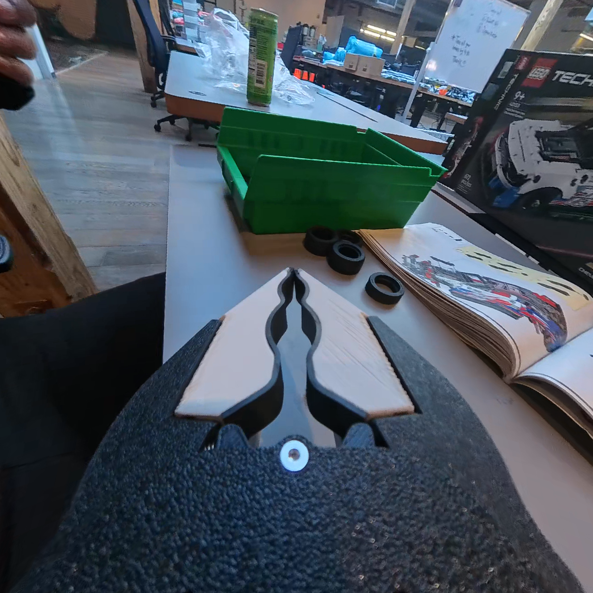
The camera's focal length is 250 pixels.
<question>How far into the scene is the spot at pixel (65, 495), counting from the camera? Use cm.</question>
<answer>About 19.0 cm.</answer>
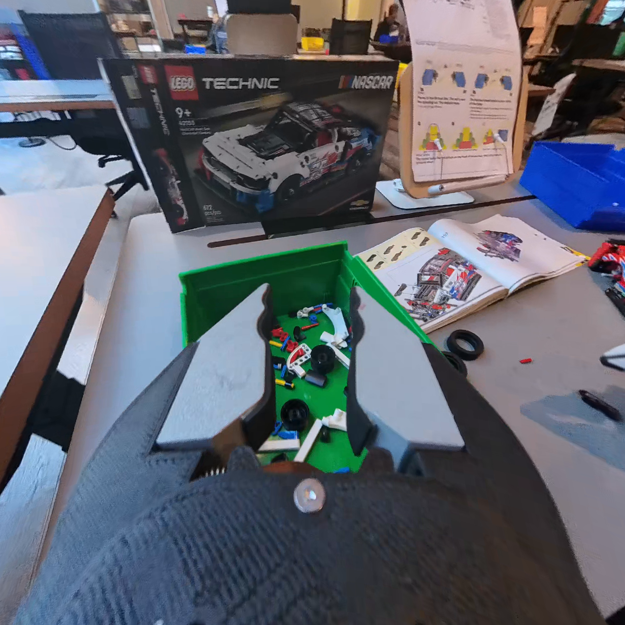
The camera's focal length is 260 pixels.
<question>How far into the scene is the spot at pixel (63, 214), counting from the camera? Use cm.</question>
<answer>About 44.3 cm.</answer>
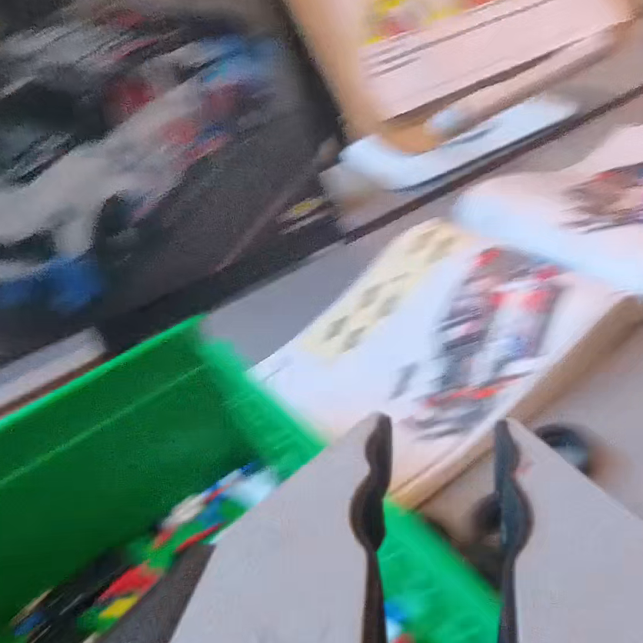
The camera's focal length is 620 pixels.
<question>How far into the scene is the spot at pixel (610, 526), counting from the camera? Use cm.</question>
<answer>About 8.6 cm.</answer>
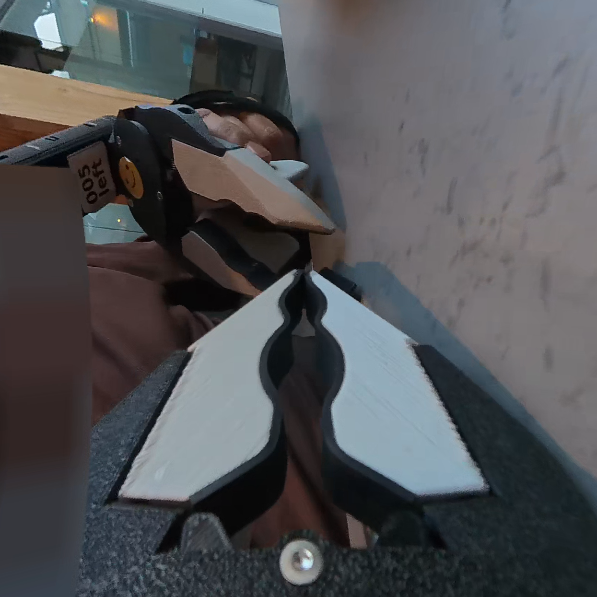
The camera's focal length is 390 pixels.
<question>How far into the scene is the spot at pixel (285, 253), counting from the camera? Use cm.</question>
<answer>About 24.7 cm.</answer>
